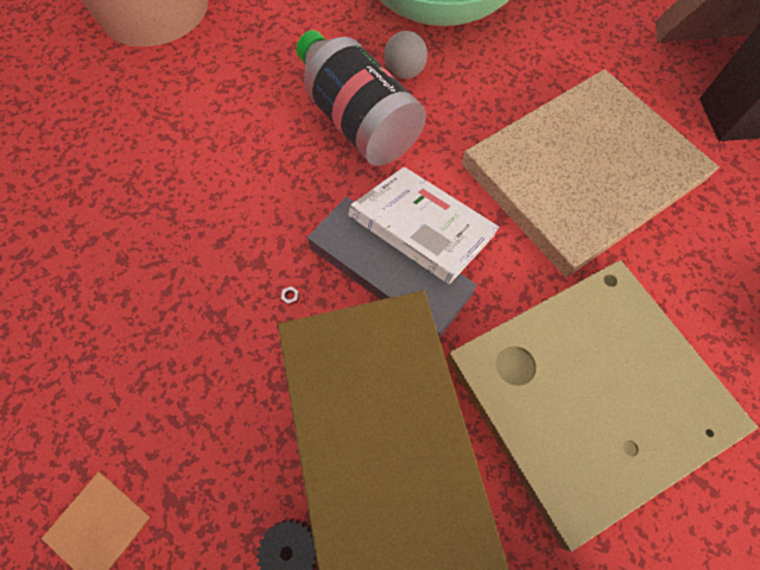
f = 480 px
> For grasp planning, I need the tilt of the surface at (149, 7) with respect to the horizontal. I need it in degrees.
Approx. 86 degrees
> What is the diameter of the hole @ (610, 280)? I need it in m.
Approx. 0.01 m
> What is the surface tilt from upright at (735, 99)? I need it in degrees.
Approx. 0 degrees
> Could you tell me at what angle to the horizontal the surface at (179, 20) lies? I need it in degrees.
Approx. 85 degrees
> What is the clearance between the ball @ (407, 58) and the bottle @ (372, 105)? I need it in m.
Approx. 0.02 m
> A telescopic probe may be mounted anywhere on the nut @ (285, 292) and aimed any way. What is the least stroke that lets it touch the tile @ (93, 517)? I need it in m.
Approx. 0.18 m
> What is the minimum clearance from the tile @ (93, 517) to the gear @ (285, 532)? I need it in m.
Approx. 0.08 m
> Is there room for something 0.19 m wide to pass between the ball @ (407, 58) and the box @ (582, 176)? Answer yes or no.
No
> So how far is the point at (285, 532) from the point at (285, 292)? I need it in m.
Approx. 0.18 m
